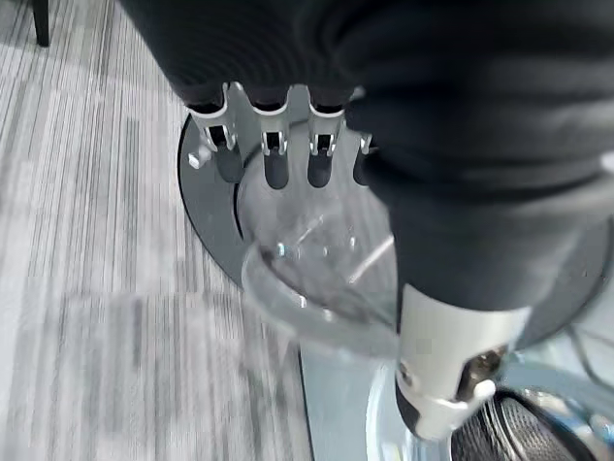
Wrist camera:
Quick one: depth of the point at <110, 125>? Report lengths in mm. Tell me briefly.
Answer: It's roughly 722mm from the lens.
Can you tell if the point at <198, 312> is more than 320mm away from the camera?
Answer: yep
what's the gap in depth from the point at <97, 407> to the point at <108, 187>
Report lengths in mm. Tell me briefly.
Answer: Close to 172mm.
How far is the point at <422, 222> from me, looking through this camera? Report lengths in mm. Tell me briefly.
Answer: 76mm or so.
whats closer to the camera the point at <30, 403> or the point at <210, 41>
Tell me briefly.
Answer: It looks like the point at <210, 41> is nearer.
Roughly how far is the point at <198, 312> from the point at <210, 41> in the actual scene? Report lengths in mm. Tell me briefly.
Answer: approx 649mm
